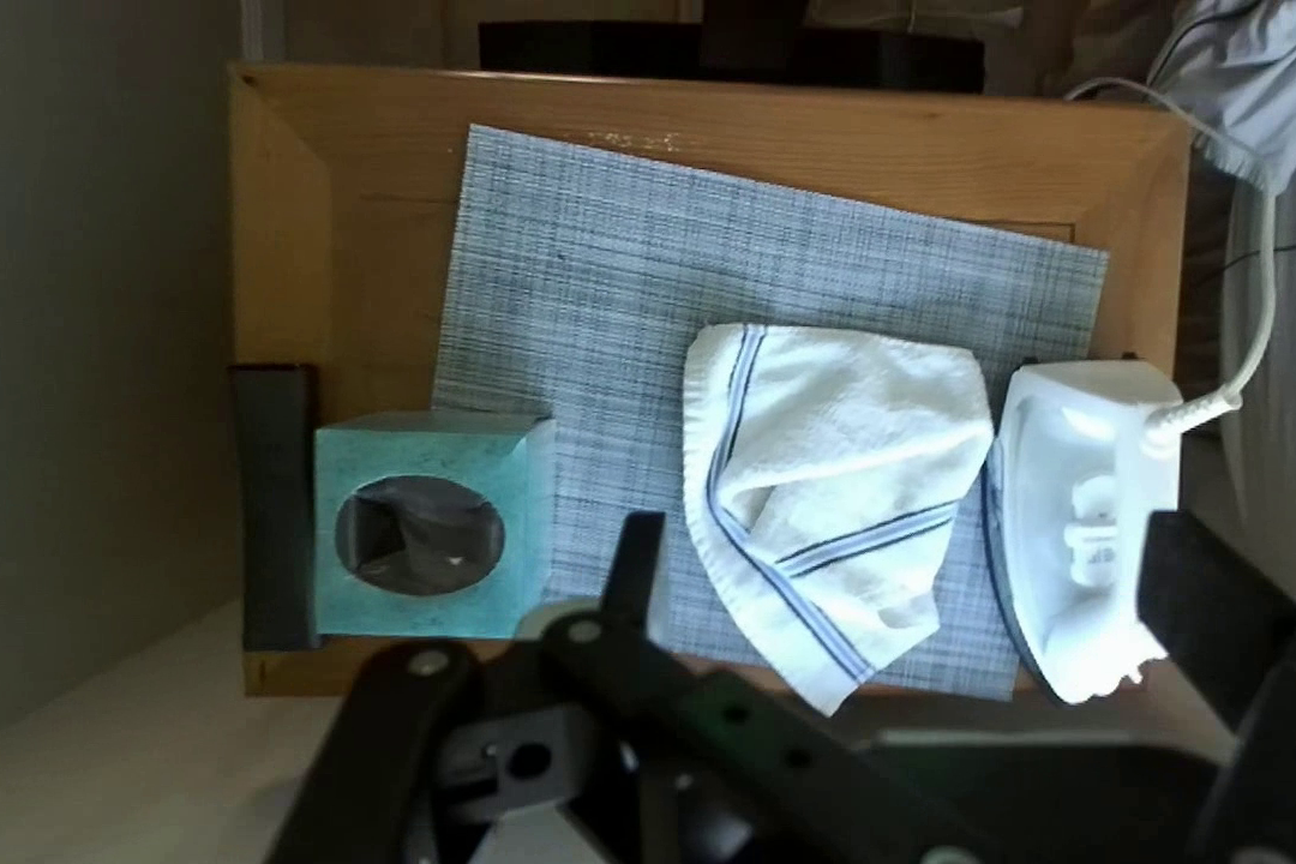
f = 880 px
(1) If the image centre were the origin and the x-axis pointed left, would the teal tissue box at 433,478's x value be negative or positive?
Solution: Positive
(2) Which direction, left or right, would you tug the white iron at 1085,466 to get it farther from the middle of the image?
Solution: Right
(3) Which half, bottom or top, does the teal tissue box at 433,478 occupy after the frame is given a three-quarter turn clockwise?
Solution: Bottom
